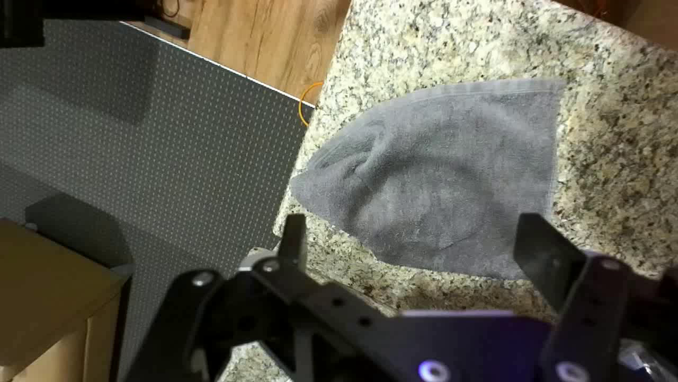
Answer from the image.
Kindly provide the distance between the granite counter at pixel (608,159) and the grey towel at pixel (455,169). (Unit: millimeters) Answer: 207
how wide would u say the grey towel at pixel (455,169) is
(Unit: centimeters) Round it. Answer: 37
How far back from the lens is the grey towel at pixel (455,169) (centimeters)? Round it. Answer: 57
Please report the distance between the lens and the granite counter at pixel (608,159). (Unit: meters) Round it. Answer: 0.54
